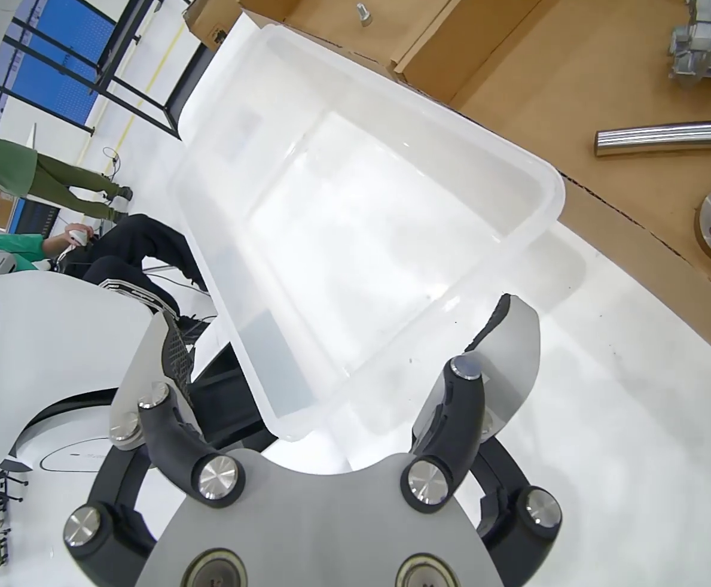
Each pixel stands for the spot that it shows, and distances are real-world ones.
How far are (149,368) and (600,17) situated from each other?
35.1 cm

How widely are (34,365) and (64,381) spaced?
0.110 feet

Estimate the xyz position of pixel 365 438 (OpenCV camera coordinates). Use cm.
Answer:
(0.6, 12.2, 24.3)

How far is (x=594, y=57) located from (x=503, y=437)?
0.896 ft

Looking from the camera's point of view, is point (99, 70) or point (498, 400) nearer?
point (498, 400)

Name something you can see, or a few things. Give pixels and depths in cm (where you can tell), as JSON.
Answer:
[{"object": "small bolt", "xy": [365, 11], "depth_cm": 29.2}, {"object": "clear plastic tray", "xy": [557, 188]}, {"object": "ribbed hub", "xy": [703, 42]}, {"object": "steel rod", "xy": [662, 138]}]

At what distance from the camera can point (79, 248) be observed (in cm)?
94.9

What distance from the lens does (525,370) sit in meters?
0.085

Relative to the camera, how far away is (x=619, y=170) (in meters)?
0.178

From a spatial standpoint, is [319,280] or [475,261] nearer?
[475,261]

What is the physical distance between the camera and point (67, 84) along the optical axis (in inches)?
106.25

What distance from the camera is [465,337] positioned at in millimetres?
216

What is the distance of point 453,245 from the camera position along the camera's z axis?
0.754ft

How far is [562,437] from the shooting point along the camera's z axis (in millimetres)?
178

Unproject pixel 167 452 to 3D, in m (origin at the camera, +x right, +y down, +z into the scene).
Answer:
(-0.045, 0.038, 0.064)

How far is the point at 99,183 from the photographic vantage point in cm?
216.1

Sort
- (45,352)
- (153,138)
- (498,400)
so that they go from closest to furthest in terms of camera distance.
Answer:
(498,400) → (45,352) → (153,138)

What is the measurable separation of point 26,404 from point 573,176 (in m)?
0.520
